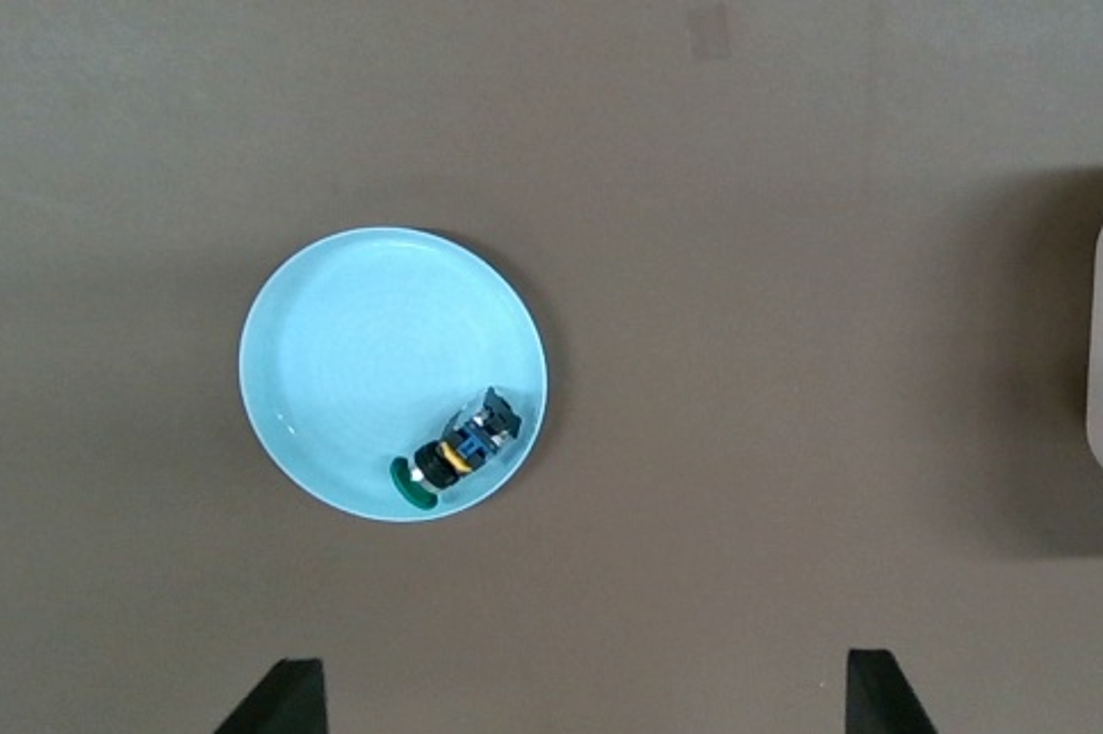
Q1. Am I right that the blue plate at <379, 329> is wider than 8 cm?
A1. yep

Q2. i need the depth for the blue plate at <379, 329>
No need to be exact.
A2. Looks like 54 cm.

